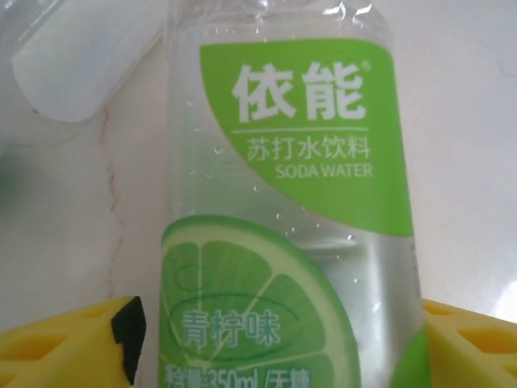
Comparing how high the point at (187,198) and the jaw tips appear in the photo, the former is higher.
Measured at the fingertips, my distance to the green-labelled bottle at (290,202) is 1.8 inches.
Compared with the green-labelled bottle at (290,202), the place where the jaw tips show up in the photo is lower.
